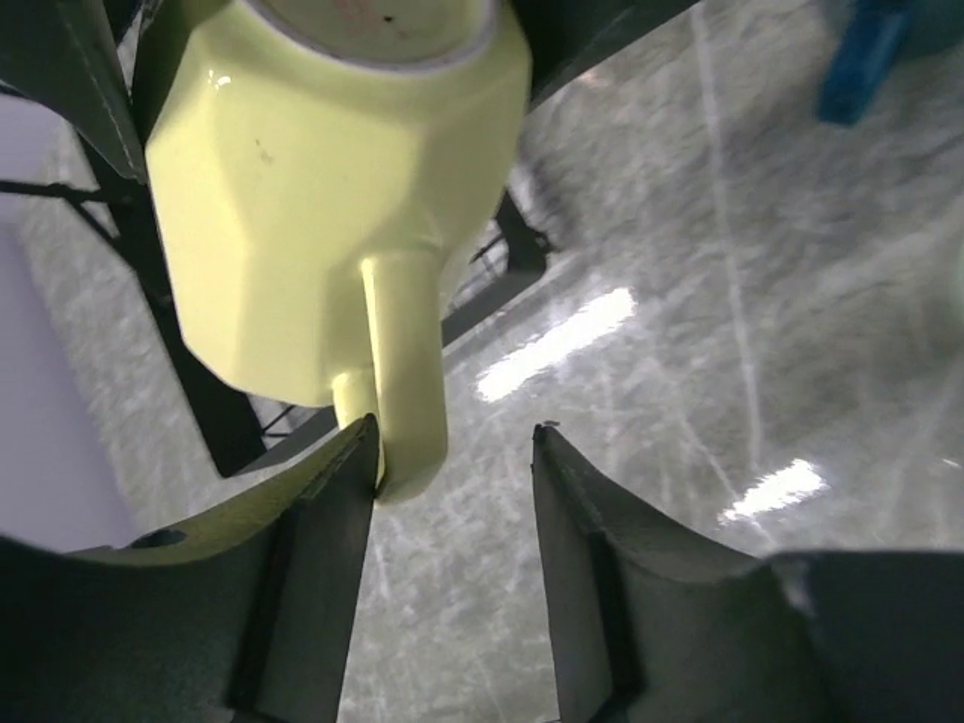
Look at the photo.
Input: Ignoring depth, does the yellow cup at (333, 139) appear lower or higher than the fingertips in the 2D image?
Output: higher
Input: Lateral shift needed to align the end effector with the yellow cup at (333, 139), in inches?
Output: left: 0.7
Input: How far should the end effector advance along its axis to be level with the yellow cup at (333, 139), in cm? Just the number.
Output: 0.6
